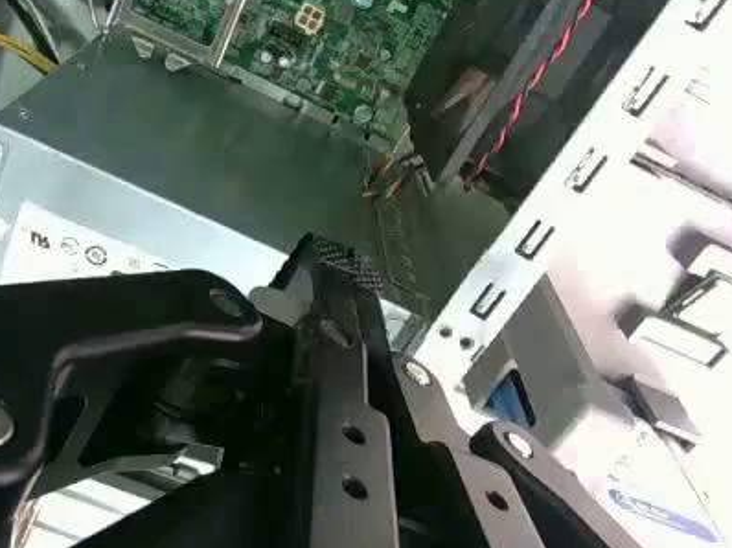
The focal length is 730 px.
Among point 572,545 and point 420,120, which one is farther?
point 420,120

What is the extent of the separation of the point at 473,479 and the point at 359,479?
0.019 meters

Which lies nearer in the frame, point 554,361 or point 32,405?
point 32,405

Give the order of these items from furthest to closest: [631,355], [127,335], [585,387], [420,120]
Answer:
1. [631,355]
2. [585,387]
3. [420,120]
4. [127,335]

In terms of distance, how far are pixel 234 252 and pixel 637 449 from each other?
25.6cm

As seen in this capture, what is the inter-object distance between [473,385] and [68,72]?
258 mm

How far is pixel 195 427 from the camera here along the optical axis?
0.107 m

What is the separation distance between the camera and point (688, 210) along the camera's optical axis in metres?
0.388

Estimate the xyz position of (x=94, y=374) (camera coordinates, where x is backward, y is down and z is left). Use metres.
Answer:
(-0.089, 0.013, 0.035)

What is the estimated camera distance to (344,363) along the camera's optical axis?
113mm

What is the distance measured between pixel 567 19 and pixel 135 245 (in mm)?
130

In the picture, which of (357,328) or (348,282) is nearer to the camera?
(357,328)

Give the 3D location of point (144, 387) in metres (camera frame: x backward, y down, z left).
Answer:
(-0.101, 0.016, 0.032)

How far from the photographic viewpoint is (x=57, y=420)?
0.089 meters

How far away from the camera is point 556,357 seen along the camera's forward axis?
310 millimetres

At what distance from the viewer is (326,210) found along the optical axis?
260mm

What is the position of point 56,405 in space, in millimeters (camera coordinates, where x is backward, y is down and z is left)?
(-89, 17, 40)

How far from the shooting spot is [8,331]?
0.082 meters

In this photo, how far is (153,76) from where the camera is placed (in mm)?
285

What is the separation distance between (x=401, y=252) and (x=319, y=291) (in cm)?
11.9

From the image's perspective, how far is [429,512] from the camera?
0.319 ft

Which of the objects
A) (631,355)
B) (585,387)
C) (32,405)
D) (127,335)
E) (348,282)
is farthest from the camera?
(631,355)

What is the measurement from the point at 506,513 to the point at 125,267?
0.157 m
